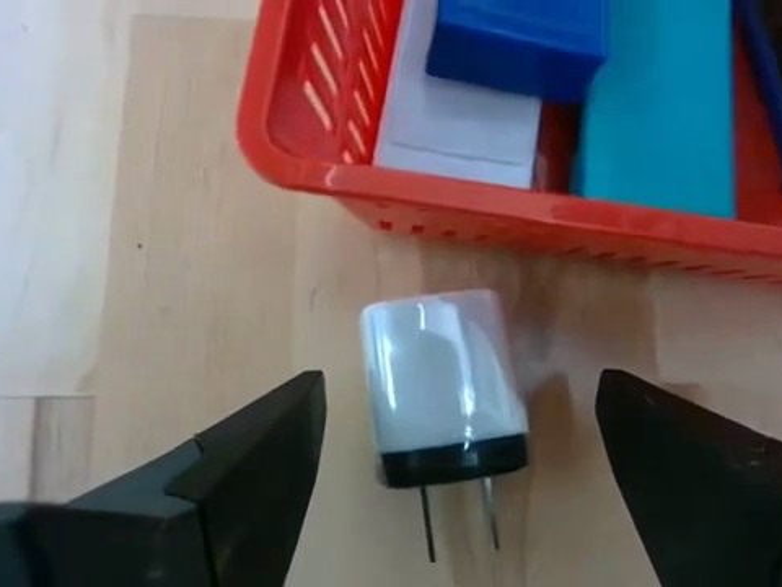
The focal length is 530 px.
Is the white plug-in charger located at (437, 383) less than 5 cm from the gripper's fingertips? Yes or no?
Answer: Yes
